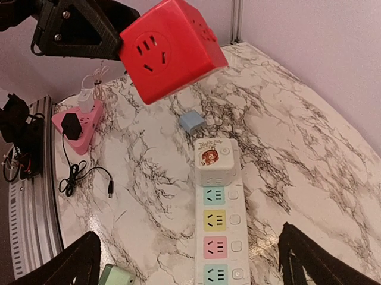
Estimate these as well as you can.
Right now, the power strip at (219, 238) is 20.7 centimeters from the gripper tips.
